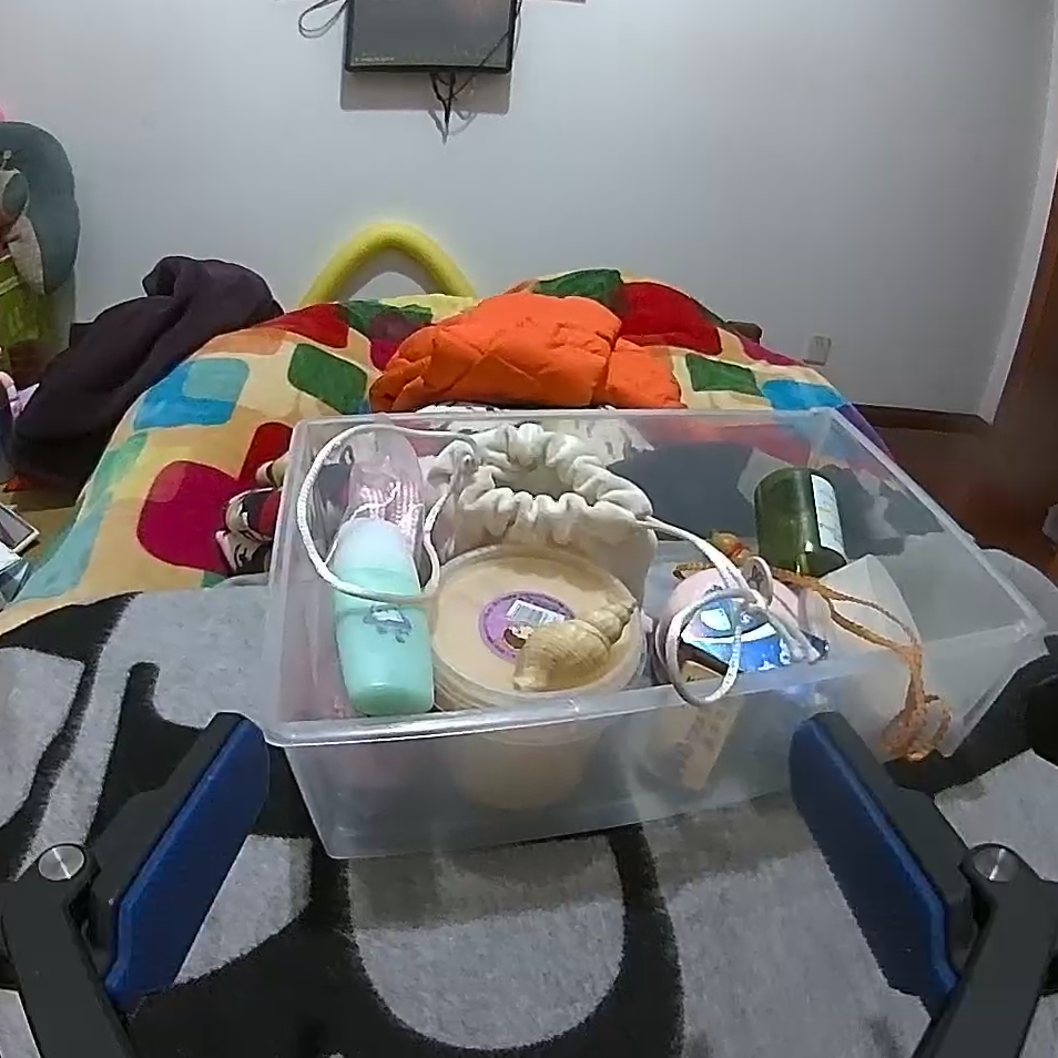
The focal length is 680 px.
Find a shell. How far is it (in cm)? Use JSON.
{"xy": [562, 654], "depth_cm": 17.0}
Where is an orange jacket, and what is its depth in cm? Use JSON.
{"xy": [519, 348], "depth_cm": 47.9}
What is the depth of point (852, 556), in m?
0.301
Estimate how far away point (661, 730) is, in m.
0.171
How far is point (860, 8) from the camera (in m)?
1.339
